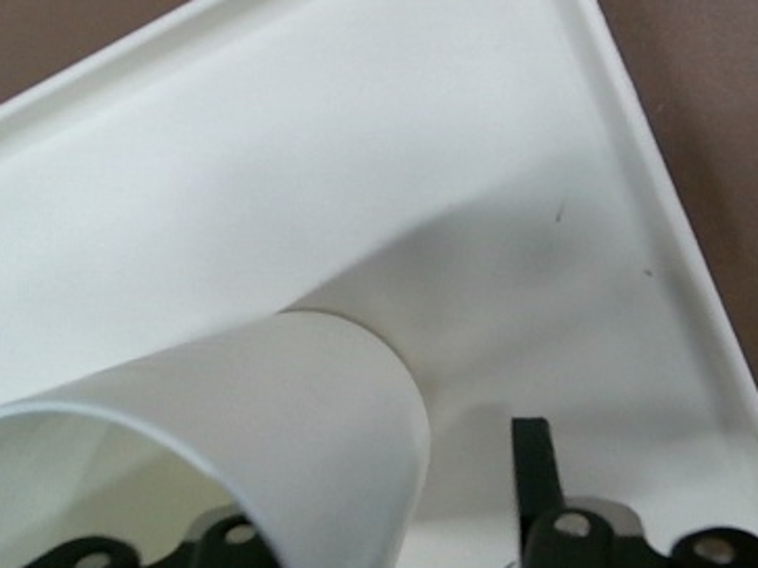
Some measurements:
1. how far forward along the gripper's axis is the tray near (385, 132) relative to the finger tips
29 millimetres
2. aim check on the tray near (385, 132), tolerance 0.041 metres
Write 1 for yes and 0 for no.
0
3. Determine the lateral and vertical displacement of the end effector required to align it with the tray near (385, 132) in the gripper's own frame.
10 millimetres left and 65 millimetres up
